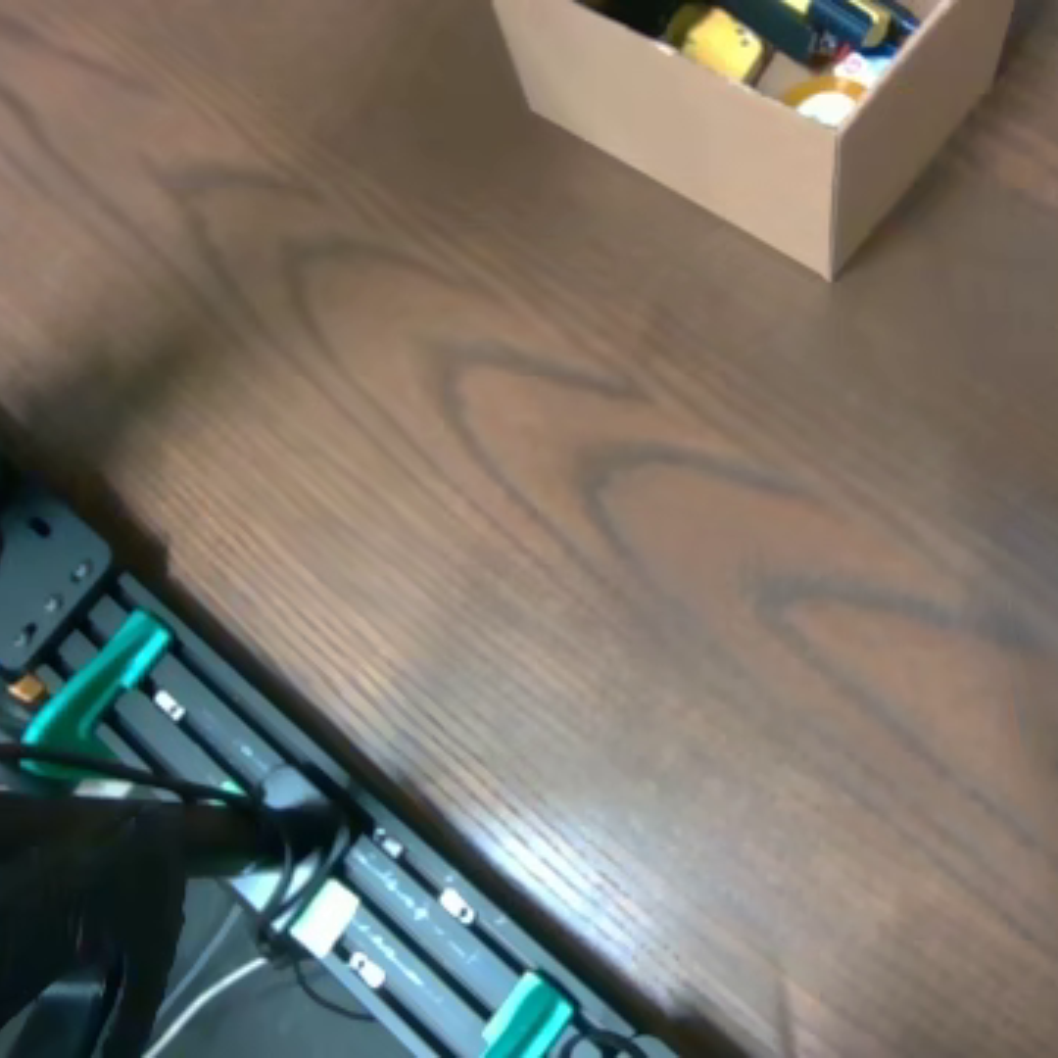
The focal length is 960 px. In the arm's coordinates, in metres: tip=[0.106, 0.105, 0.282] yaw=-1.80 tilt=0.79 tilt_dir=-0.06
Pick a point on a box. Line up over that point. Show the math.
Box: at (803, 180)
Going straight down, the gripper lands at: (755, 873)
Error right in the image ≈ 0.034 m
Error up in the image ≈ 0.266 m
Image right, in the arm's axes = (cos(yaw), sin(yaw)) = (cos(-1.80), sin(-1.80)) = (-0.227, -0.974)
Image up, in the arm's axes = (-sin(yaw), cos(yaw)) = (0.974, -0.227)
Move = error right * image right + error up * image up = 0.034 * (-0.227, -0.974) + 0.266 * (0.974, -0.227) = (0.251, -0.093) m
New position = tip + move = (0.106, 0.105) + (0.251, -0.093) = (0.357, 0.012) m
Distance to move = sqrt(0.251^2 + (-0.093)^2) = 0.268 m
Already lined up (within 0.02 m)? 0.268 >= 0.02, so no
